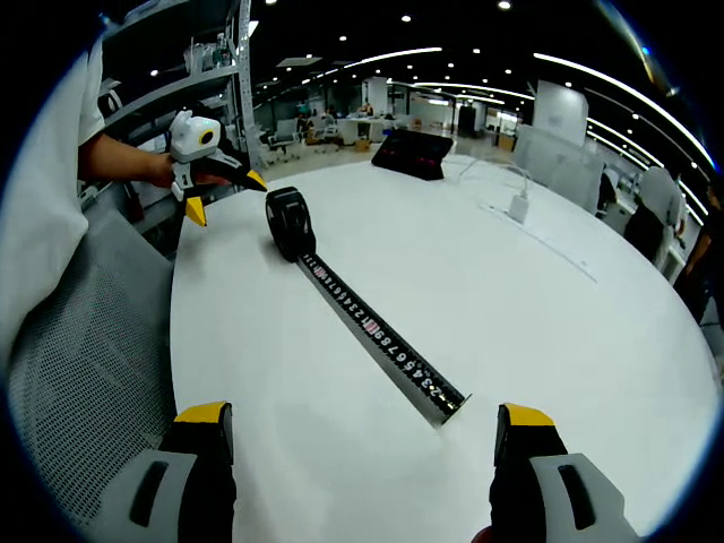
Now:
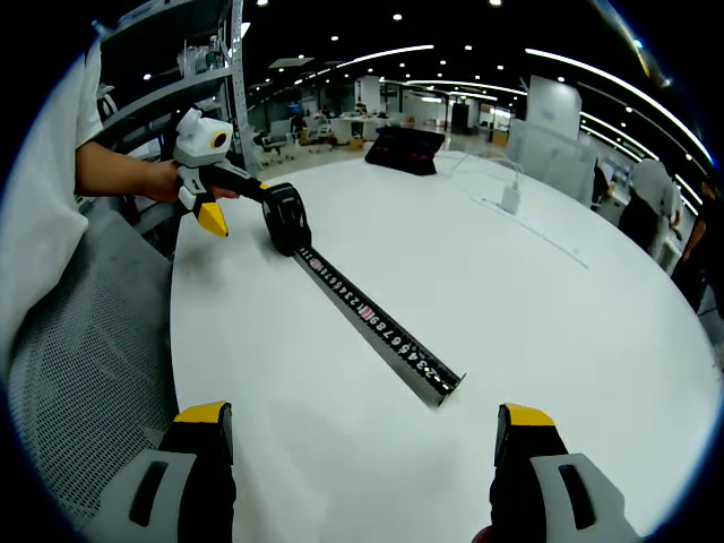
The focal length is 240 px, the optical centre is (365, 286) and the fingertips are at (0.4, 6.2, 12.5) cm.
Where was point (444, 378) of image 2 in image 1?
[449, 397]
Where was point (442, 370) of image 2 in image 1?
[447, 389]
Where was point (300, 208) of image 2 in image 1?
[304, 214]
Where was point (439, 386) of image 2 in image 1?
[443, 405]
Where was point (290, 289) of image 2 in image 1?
[292, 293]
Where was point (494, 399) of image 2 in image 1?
[495, 405]
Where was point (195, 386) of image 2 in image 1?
[195, 389]
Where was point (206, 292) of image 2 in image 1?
[206, 293]
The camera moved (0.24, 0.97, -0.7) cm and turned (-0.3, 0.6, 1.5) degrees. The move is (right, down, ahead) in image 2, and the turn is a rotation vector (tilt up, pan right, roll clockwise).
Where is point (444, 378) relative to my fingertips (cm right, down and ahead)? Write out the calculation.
Same point in image 1: (449, 397)
Lens distortion: too large to triangulate
Depth: about 15.9 cm
Right of the camera: about 5.8 cm
Down from the camera: about 6.7 cm
Offset = (right, down, depth) - fingertips = (5.8, 6.7, 15.9) - (0.4, 6.2, 12.5) = (5.4, 0.5, 3.4) cm
Is that point where the fingertips would close? no
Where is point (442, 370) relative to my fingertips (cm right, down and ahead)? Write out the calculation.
Same point in image 1: (447, 389)
Lens distortion: too large to triangulate
Depth: about 16.4 cm
Right of the camera: about 5.7 cm
Down from the camera: about 6.2 cm
Offset = (right, down, depth) - fingertips = (5.7, 6.2, 16.4) - (0.4, 6.2, 12.5) = (5.3, 0.0, 3.9) cm
Is that point where the fingertips would close? no
